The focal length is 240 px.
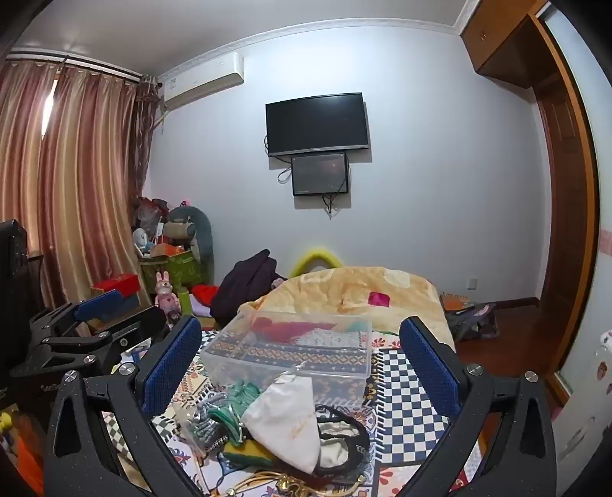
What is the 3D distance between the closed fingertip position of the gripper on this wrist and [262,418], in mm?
174

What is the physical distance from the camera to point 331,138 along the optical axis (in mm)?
1502

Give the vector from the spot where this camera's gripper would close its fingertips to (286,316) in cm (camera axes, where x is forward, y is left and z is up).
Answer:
(31.9, 2.5, -8.5)

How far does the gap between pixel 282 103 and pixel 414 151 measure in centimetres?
103.7

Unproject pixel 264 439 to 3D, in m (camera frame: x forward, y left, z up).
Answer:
(0.191, 0.036, -0.196)

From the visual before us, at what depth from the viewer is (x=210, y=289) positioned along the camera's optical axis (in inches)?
50.16

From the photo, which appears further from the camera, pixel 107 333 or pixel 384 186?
pixel 384 186

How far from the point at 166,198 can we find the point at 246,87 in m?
1.271

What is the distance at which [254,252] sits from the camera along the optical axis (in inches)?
75.27

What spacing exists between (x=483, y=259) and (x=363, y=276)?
131.7cm

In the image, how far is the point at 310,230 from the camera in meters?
1.763

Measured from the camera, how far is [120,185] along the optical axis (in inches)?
60.95

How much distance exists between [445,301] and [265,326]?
1474 mm

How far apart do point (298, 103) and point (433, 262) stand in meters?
1.557

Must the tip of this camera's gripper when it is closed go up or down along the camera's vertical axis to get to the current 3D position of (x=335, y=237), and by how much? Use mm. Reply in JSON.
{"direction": "up", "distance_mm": 158}

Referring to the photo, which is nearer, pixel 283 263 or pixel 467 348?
pixel 467 348

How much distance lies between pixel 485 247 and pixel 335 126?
1.483 meters

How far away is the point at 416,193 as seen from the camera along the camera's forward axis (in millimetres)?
1513

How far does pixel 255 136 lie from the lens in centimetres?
169.0

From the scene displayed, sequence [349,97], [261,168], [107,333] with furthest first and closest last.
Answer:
1. [261,168]
2. [349,97]
3. [107,333]

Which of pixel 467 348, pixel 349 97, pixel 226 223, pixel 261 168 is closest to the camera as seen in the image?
pixel 467 348

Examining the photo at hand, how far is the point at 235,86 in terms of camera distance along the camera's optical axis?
5.312ft

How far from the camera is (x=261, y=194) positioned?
1788mm

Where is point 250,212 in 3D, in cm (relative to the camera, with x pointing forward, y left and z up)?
(184.2, 38.3, 32.6)

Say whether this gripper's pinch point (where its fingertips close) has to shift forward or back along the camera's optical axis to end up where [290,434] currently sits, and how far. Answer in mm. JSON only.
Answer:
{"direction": "forward", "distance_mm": 64}

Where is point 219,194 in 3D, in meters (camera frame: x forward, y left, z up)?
(1.869, 0.667, 0.494)
